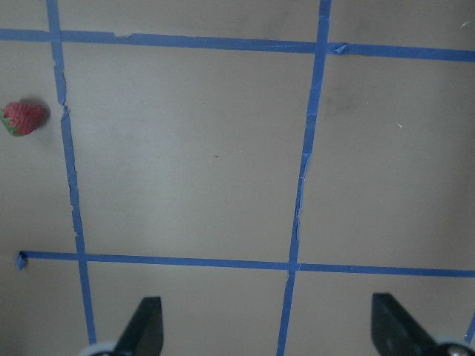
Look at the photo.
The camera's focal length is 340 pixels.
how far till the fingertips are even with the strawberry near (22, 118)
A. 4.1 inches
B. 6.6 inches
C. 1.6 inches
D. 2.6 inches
B.
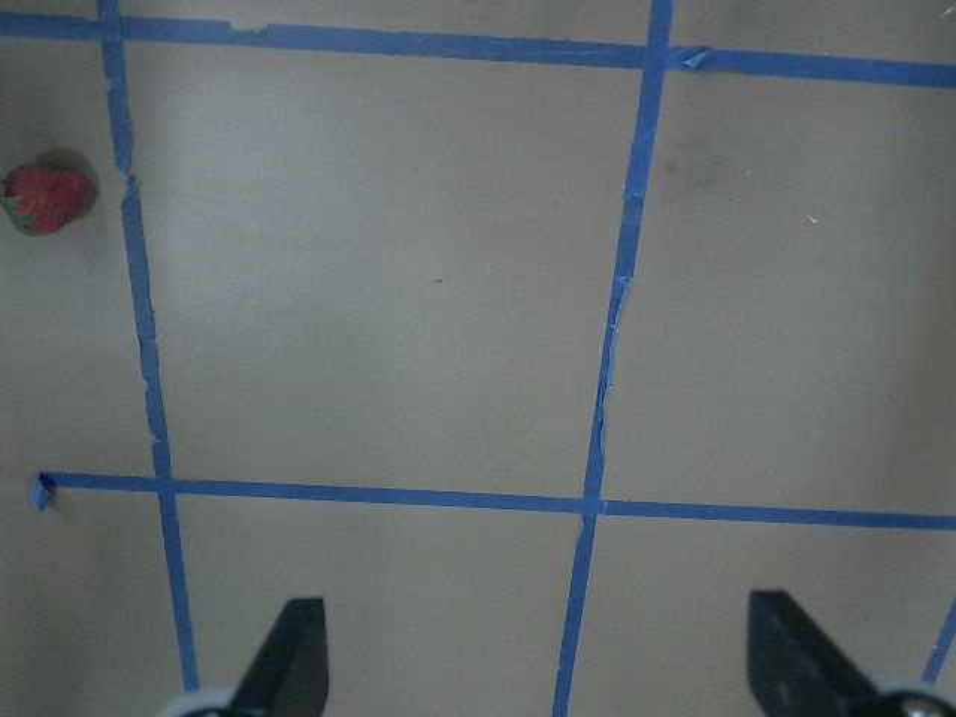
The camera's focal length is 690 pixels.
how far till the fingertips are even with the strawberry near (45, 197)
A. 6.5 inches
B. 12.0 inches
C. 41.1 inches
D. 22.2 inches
A.
